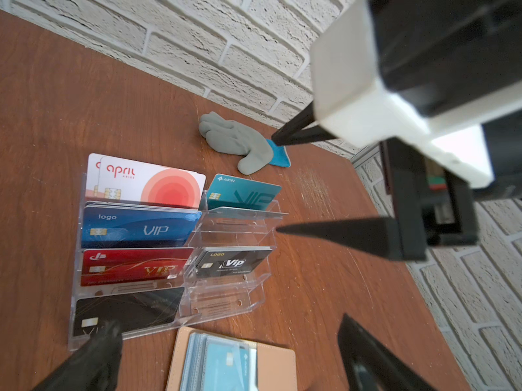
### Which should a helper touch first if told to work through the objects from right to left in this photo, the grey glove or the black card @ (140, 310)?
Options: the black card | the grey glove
the grey glove

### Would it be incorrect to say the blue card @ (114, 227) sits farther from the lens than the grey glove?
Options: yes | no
yes

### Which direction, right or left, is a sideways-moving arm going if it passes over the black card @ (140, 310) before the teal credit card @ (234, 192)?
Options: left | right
right

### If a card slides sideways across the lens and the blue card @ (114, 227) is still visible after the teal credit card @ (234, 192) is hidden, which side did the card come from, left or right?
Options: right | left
right

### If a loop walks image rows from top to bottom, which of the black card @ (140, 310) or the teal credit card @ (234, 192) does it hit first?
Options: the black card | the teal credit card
the teal credit card

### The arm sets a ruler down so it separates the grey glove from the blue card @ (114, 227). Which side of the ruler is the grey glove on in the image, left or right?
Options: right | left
right

